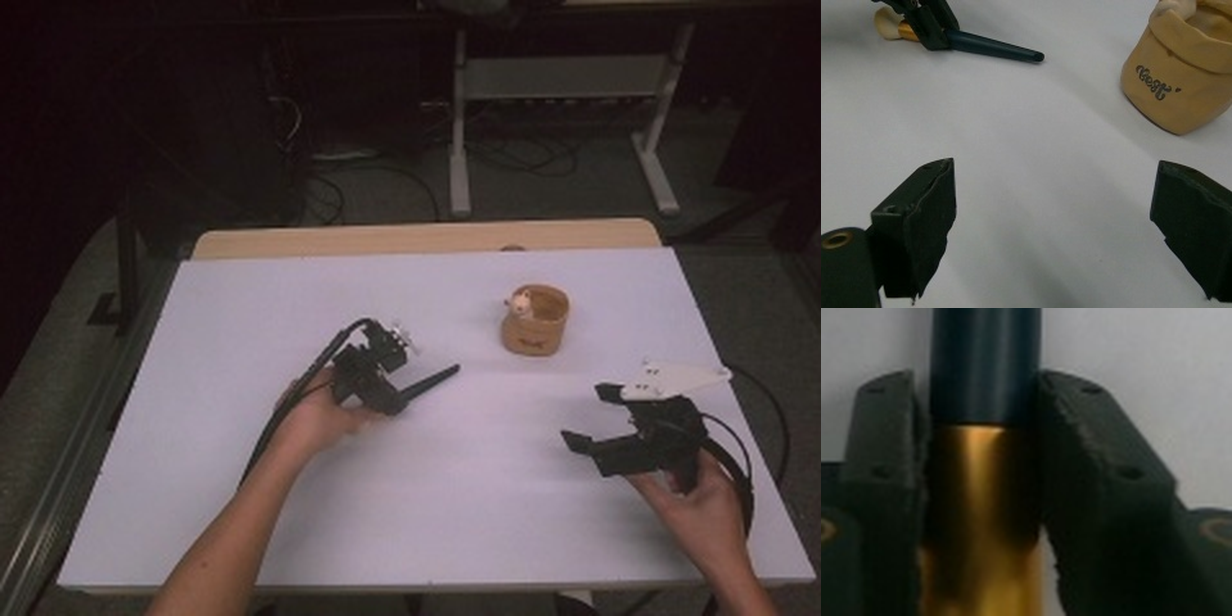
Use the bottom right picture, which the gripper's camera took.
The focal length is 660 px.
> Checking: how far is the surface at <1067, 487> from my camera right now?
0.081 meters
> What depth does the camera see the surface at <855, 339> at?
0.109 meters
> What's the z-distance of the surface at <1091, 336> from the camera?
0.114 meters
> Is the camera closer to the surface at <1142, 412> than to the surface at <1130, 539>? True or false?
False
> dist the surface at <1016, 342> to the surface at <855, 339>?
0.035 meters
> How far is the surface at <1184, 608> from me, looking through this camera?
0.067 meters
